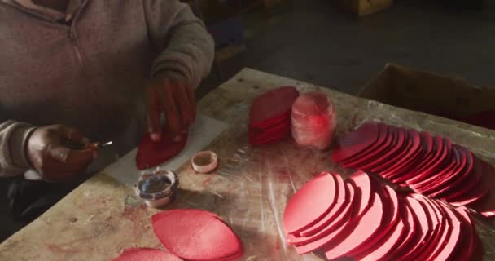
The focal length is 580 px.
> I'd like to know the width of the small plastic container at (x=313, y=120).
74 millimetres
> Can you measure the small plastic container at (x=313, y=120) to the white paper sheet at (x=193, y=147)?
216 millimetres
